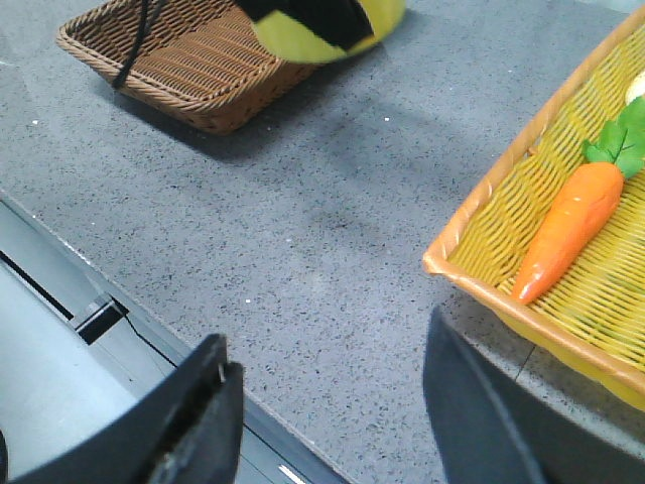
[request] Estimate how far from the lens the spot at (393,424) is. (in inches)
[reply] Around 11.8 inches.
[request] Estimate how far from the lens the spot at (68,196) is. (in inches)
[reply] Around 17.7 inches.
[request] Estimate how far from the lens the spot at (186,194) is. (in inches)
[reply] Around 17.4 inches.
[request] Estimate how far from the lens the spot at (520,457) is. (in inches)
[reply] Around 2.6 inches.
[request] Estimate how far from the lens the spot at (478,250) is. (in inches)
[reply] Around 12.7 inches.
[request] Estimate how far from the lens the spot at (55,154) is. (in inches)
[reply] Around 19.3 inches.
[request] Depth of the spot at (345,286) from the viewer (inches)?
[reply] Around 14.4 inches.
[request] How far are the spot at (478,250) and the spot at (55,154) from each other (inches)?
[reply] Around 16.0 inches.
